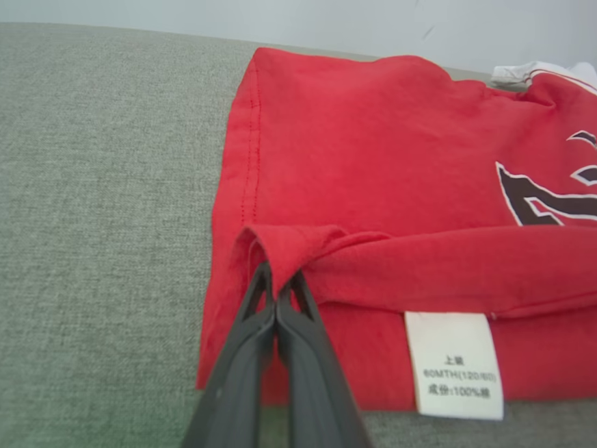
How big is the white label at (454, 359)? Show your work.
True size: about 3.1 cm
Opposite edges: (447, 313), (463, 418)
Apparent size = sqrt((463 - 447)^2 + (418 - 313)^2) = 106 px
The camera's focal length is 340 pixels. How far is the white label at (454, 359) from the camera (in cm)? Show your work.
Distance = focal length * true size / apparent size = 340 * 3.1 / 106 = 9.9 cm
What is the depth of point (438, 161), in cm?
16.3
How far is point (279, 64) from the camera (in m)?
0.19
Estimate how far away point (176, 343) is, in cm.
10.3
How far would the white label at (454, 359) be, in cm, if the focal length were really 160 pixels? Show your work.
Distance = focal length * true size / apparent size = 160 * 3.1 / 106 = 4.7 cm
